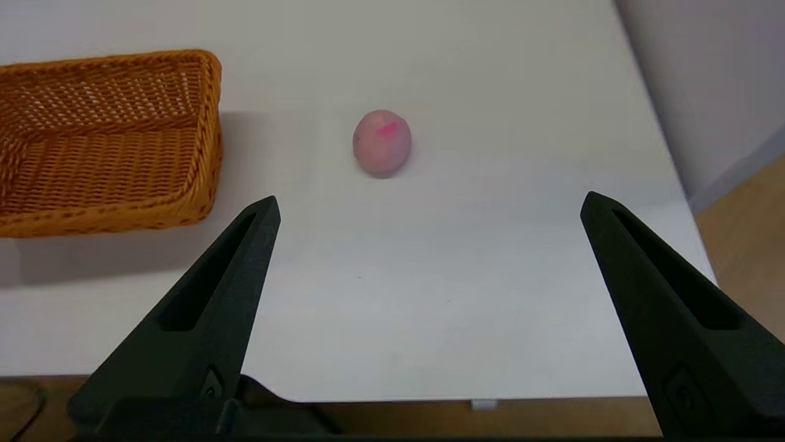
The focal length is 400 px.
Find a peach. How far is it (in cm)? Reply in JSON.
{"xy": [381, 143], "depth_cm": 43.8}
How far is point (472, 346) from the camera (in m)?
0.375
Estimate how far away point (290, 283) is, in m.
0.402
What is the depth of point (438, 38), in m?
0.586
